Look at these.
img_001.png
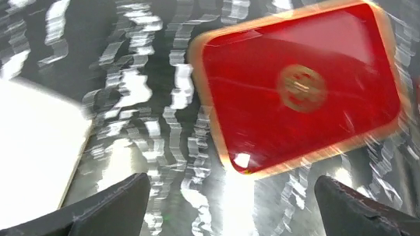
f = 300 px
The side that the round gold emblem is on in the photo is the right.
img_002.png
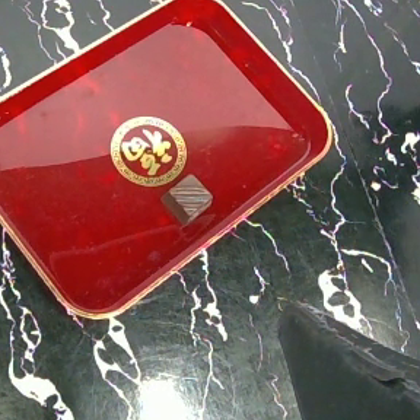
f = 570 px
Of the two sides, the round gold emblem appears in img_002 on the left.
